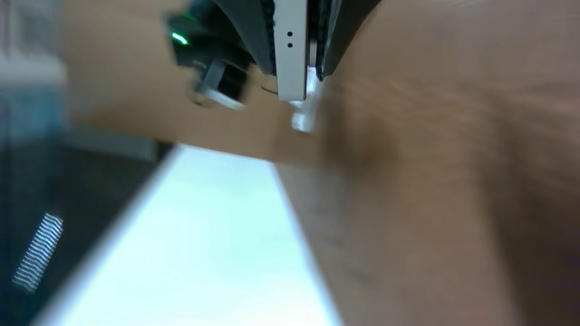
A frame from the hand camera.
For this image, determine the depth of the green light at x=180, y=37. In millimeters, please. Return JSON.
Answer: {"estimate_mm": 377}
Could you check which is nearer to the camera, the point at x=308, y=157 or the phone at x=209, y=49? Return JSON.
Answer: {"estimate": "phone at x=209, y=49"}
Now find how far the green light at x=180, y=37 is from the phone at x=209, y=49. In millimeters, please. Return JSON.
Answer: {"estimate_mm": 69}
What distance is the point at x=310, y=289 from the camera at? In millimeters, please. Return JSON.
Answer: {"estimate_mm": 498}
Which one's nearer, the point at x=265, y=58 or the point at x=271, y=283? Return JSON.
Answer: {"estimate": "point at x=265, y=58"}
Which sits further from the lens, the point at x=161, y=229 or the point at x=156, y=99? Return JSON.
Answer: {"estimate": "point at x=156, y=99"}
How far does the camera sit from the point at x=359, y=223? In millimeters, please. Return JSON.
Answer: {"estimate_mm": 418}
